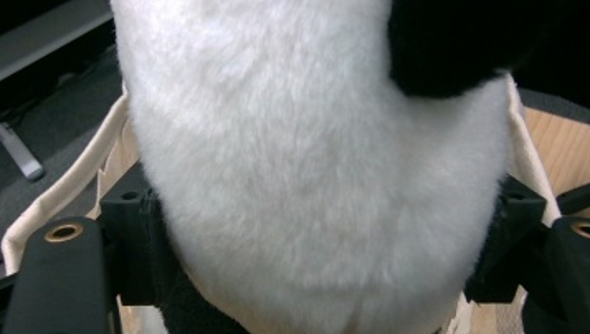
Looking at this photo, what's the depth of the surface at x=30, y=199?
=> Approximately 52.6 inches
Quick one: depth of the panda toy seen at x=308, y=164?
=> Approximately 2.3 inches
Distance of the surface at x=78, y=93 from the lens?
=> Approximately 70.0 inches
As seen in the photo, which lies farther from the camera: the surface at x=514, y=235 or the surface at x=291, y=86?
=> The surface at x=514, y=235
